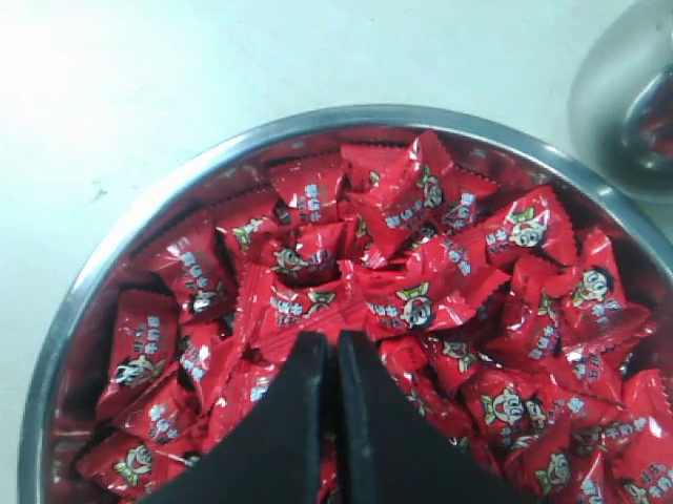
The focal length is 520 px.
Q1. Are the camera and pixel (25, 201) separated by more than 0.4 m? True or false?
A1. False.

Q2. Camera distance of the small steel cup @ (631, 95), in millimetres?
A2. 158

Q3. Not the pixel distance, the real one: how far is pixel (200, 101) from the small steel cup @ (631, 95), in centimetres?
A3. 15.9

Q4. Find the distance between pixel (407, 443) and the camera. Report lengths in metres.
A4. 0.072

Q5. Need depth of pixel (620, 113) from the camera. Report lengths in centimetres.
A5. 16.5

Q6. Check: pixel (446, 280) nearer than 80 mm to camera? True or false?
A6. False.

